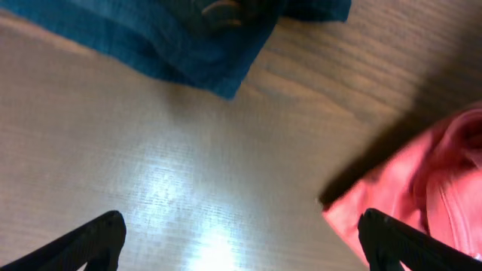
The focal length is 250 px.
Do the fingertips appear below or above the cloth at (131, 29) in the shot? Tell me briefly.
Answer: The fingertips appear below the cloth at (131, 29) in the shot.
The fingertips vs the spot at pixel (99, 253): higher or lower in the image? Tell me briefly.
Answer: In the image, the fingertips appear higher than the spot at pixel (99, 253).
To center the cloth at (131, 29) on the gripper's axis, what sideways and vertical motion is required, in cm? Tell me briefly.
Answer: Move the gripper 7.8 centimetres left and 6.4 centimetres up.
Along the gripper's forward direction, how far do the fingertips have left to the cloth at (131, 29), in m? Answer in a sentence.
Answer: Along where the gripper points, the separation between its tips and the cloth at (131, 29) is 0.114 metres.
